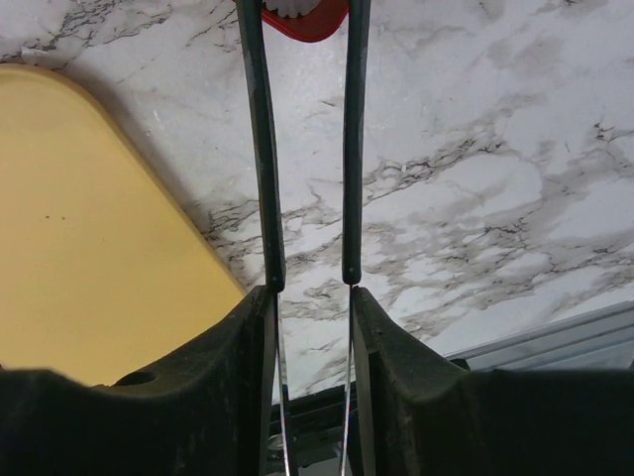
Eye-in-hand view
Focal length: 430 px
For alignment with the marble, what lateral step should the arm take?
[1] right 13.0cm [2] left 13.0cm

1

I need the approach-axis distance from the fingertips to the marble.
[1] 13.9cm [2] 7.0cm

1

